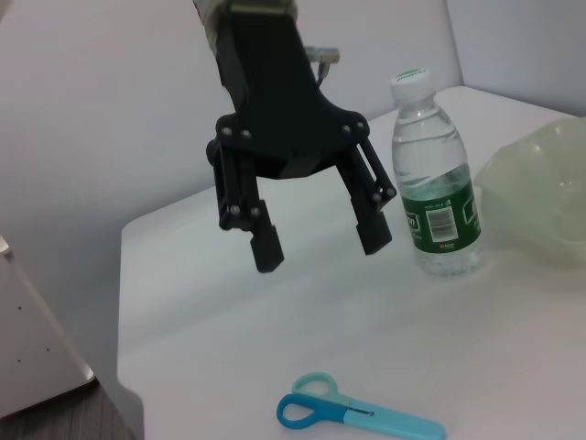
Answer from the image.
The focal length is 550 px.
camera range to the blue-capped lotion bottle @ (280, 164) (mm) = Not visible.
